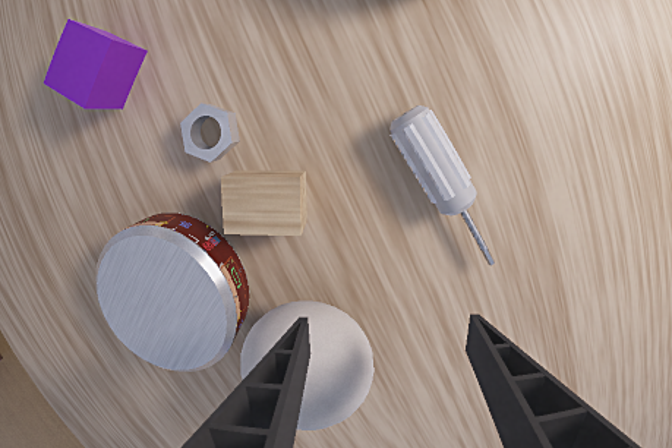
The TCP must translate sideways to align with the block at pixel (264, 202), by 2 inches left.
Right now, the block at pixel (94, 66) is 7 inches from the gripper tips.
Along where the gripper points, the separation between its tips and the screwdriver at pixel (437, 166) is 2 inches.
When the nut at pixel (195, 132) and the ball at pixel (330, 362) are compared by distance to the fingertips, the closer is the ball.
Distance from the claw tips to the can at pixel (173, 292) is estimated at 4 inches.
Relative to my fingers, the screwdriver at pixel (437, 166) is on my right.
